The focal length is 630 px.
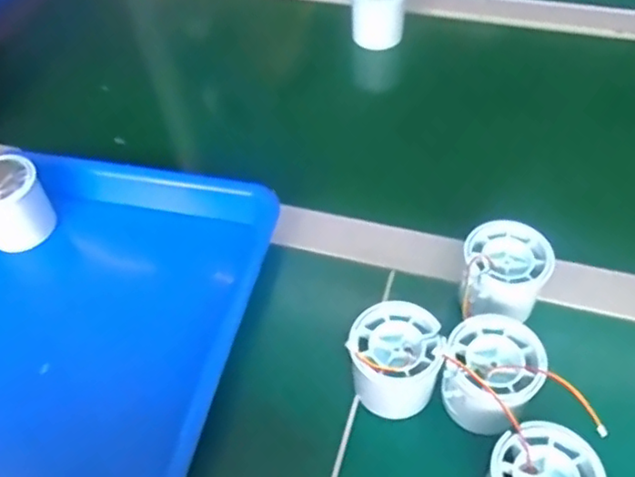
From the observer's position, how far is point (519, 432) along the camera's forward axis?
1.110 feet

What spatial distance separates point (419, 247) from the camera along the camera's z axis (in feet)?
1.565

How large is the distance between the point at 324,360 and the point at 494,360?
129 millimetres

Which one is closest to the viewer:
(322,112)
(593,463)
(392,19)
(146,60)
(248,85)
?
(593,463)

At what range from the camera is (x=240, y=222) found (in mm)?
503

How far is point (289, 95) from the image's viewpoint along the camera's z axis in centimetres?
110.9

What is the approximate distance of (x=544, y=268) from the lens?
0.401 metres

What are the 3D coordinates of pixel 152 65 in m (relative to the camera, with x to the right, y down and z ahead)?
(-0.235, -0.247, 0.905)

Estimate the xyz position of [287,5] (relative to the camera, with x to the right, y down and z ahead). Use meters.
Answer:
(-0.047, -0.356, 0.973)

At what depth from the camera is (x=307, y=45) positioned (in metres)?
1.045

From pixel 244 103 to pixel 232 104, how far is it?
2.3cm

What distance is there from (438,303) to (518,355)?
9.4cm

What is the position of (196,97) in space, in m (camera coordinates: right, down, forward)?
(-0.193, -0.224, 1.011)

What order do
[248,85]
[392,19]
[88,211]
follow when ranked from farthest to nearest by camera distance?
[248,85] → [392,19] → [88,211]

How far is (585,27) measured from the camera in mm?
639

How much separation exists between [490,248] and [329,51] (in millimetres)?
737

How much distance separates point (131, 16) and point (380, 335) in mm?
609

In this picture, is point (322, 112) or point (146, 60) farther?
point (322, 112)

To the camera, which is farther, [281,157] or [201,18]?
[281,157]

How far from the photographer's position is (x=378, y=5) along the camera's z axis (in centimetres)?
62.0

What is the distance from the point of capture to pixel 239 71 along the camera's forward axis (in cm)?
101.8

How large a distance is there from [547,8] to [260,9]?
1.479 feet

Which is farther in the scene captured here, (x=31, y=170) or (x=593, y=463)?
(x=31, y=170)
